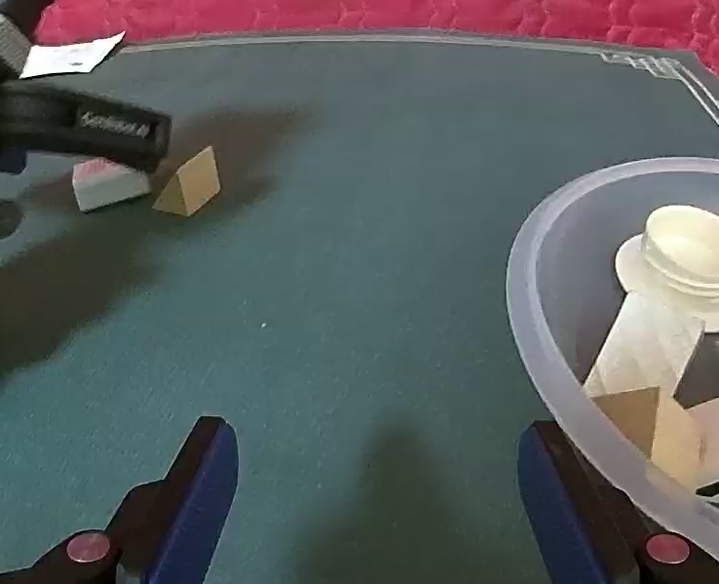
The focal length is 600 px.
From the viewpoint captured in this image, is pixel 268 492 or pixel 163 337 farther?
pixel 163 337

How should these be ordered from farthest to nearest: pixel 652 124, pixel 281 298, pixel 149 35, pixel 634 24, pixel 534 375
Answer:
pixel 149 35
pixel 634 24
pixel 652 124
pixel 281 298
pixel 534 375

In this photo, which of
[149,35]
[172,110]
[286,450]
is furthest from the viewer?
[149,35]

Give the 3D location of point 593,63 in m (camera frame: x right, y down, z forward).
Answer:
(0.212, -0.206, 0.488)

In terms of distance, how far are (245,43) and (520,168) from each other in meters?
0.377

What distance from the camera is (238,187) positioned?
1.072 feet

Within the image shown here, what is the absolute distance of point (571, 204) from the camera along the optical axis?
9.09 inches

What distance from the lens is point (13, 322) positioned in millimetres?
243

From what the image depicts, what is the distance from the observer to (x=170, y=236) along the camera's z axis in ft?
0.955

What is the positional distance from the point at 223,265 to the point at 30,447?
12.0 cm

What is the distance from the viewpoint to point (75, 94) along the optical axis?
20.3cm

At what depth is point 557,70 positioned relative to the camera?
1.550ft

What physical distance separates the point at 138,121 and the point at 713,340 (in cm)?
25.2

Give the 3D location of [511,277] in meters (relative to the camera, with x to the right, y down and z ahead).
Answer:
(0.051, -0.005, 0.198)

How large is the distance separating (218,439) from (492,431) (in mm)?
107

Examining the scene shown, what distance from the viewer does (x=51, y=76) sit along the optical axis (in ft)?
1.823

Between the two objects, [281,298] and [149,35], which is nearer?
[281,298]

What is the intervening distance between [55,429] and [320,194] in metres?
0.180

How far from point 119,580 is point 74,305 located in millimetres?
206

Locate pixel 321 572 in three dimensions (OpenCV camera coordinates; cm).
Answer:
(-1.1, 7.7, 15.2)

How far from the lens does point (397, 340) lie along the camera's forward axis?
8.81 inches

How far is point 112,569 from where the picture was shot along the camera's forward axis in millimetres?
72

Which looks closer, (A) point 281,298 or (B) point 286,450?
(B) point 286,450
